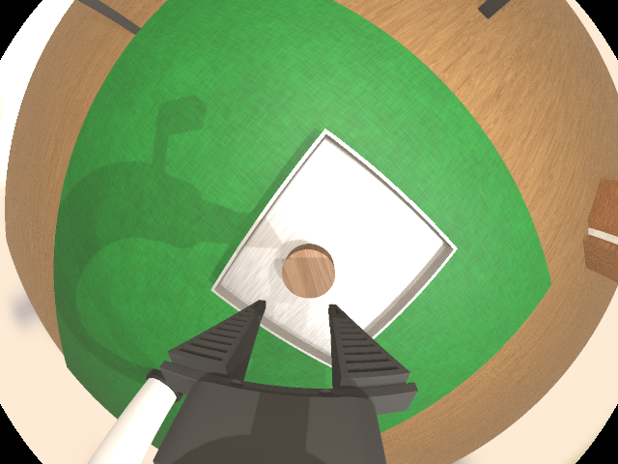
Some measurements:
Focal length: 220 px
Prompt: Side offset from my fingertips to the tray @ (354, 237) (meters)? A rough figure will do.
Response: Right by 0.05 m.

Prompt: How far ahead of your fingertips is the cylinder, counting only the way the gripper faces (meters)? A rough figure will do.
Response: 0.07 m.

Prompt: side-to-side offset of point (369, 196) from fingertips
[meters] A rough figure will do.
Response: Right by 0.07 m.

